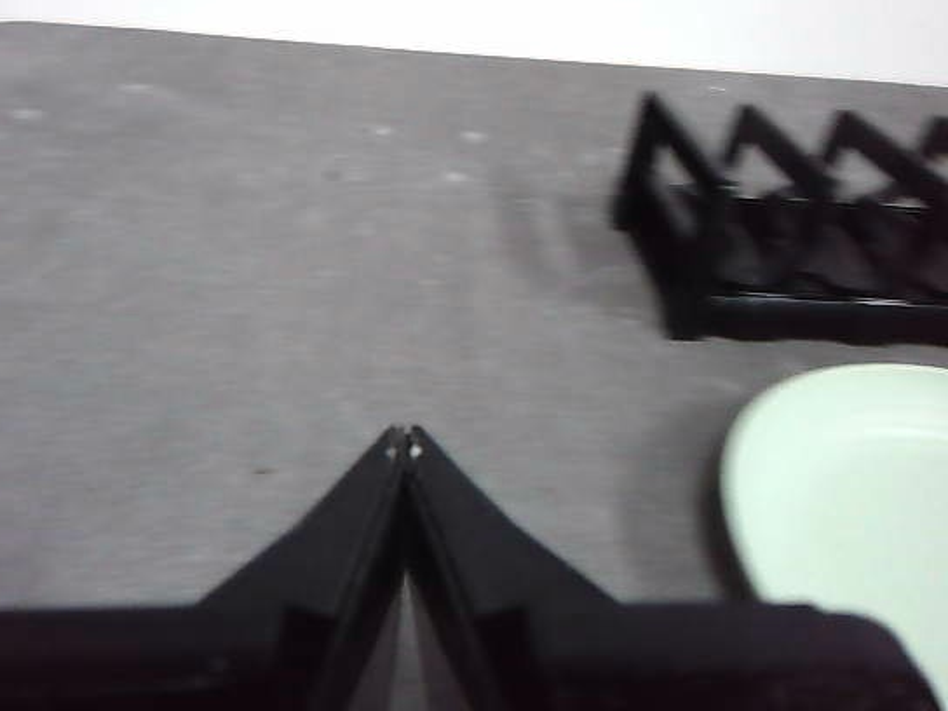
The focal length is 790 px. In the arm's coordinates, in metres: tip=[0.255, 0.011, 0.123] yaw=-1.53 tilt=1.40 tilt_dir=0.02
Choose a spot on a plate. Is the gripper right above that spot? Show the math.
Plate: at (833, 467)
Spot straight below the gripper: below the picture
Offset right in the picture ≈ 0.170 m
Offset up in the picture ≈ 0.121 m
Picture right, in the arm's axes = (cos(yaw), sin(yaw)) = (cos(-1.53), sin(-1.53)) = (0.041, -0.999)
Picture up, in the arm's axes = (-sin(yaw), cos(yaw)) = (0.999, 0.041)
Move = offset right * picture right + offset up * picture up = 0.170 * (0.041, -0.999) + 0.121 * (0.999, 0.041) = (0.128, -0.165) m
Goal = tip + move = (0.255, 0.011) + (0.128, -0.165) = (0.383, -0.154) m
Distance to move = sqrt(0.128^2 + (-0.165)^2) = 0.209 m
Lined up (within 0.02 m)? 0.209 >= 0.02, so no
